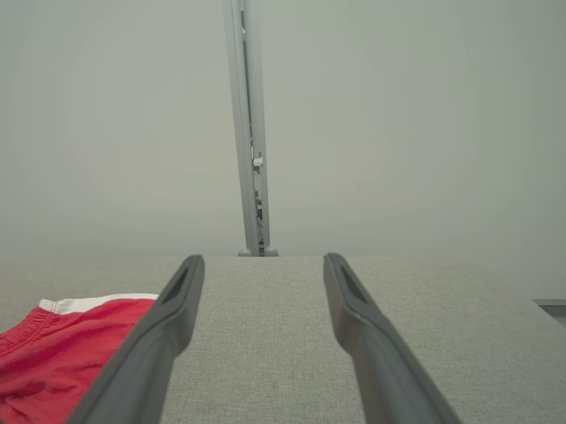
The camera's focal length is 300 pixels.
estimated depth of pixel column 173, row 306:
7.9 centimetres
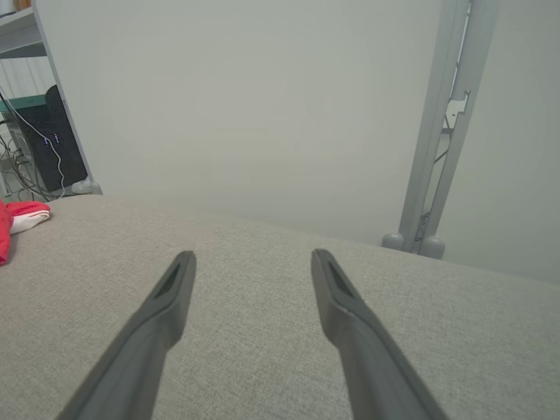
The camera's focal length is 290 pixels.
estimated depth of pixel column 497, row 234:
53.9 centimetres
